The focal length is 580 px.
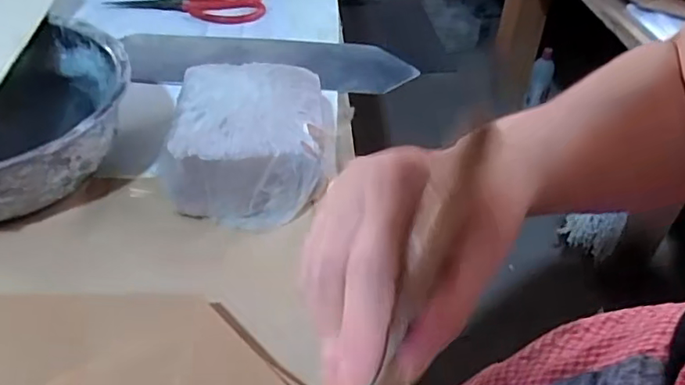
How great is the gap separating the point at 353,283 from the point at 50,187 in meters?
0.31

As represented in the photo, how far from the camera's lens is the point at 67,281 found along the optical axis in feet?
1.27

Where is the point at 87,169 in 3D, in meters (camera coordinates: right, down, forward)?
(-0.188, -0.017, 0.439)

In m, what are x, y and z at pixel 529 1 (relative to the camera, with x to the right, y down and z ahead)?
(0.494, -0.499, 1.509)

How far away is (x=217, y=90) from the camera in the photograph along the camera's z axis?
471 mm

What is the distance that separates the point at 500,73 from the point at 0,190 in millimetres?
1507

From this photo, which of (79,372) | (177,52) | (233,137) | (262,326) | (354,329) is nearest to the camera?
(354,329)

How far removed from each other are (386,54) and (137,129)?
0.29 m

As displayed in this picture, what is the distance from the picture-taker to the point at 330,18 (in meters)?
0.73

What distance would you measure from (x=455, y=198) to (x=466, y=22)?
6.496 feet

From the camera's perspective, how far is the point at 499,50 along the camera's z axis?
166.0 centimetres

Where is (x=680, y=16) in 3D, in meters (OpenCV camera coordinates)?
(0.603, -0.312, 1.008)

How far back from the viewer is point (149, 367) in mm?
305

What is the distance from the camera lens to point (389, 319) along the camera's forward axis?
7.70 inches

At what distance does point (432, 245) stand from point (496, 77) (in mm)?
1598

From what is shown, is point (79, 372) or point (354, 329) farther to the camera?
point (79, 372)

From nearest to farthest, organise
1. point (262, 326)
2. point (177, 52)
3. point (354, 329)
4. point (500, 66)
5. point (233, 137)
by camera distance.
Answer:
1. point (354, 329)
2. point (262, 326)
3. point (233, 137)
4. point (177, 52)
5. point (500, 66)

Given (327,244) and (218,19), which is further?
(218,19)

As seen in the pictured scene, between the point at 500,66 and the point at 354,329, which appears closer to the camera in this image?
the point at 354,329

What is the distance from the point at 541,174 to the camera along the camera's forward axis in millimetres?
255

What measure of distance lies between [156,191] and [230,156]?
0.308ft

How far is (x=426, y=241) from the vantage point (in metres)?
0.19

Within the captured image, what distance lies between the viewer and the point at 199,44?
0.66 meters
